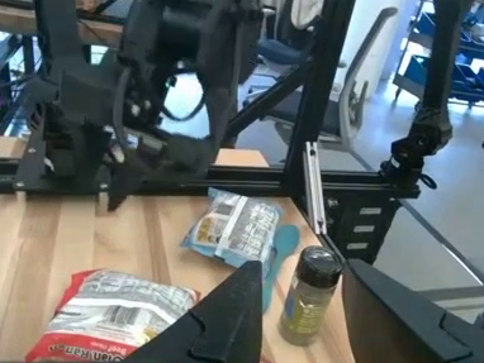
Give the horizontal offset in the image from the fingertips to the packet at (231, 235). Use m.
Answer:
Looks like 0.063 m left.
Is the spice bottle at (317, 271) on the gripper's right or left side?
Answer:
I'm going with right.
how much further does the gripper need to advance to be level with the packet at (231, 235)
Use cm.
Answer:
38.8 cm more.
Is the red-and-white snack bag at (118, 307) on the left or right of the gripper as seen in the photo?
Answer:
For the red-and-white snack bag at (118, 307), it's left.
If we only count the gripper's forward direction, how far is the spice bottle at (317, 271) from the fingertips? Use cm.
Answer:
Roughly 25.6 cm ahead of the tips.
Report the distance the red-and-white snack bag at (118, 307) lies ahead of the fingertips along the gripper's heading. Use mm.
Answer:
Roughly 228 mm.
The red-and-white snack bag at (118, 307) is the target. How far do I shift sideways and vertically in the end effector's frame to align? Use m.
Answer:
You'd move 0.154 m left and 0.166 m down.
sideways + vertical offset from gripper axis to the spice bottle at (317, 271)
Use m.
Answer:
Go 0.034 m right and 0.142 m down.
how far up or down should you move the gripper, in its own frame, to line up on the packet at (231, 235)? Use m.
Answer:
Move the gripper 0.164 m down.
